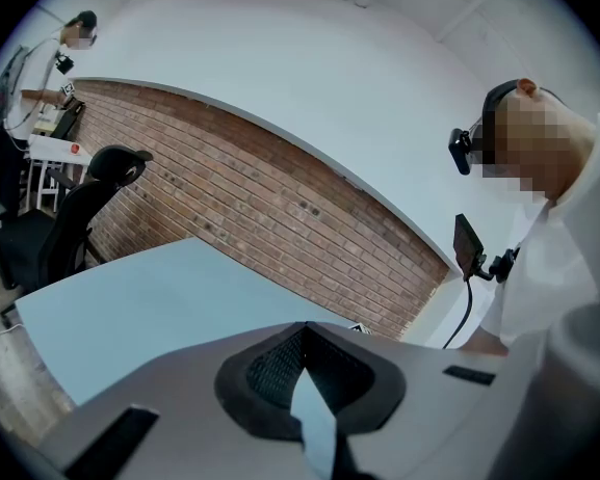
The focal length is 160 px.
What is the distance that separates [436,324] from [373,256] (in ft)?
2.23

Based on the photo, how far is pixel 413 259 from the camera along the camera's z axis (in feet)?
2.79

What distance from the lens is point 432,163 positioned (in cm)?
62.4

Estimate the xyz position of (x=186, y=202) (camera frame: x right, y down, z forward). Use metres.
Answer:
(-0.623, -0.214, 0.755)

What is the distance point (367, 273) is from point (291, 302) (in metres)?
0.46

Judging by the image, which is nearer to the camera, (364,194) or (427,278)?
(364,194)

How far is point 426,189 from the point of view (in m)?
0.65

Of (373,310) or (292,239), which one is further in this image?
(373,310)

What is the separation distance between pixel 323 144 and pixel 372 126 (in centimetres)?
26.0

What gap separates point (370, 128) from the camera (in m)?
0.60

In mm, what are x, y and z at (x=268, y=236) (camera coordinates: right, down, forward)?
(-160, -19, 799)

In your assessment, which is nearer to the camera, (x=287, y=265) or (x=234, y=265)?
(x=234, y=265)

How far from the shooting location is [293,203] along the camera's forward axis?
77.9 centimetres

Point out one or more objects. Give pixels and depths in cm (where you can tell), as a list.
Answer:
- brick wall [283,209]: 78.2 cm
- black office chair [81,209]
- table [148,295]
- person [38,76]

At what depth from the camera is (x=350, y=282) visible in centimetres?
85.3

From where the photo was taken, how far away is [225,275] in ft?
2.08

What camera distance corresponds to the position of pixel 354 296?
868mm

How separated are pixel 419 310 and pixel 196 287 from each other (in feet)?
4.43
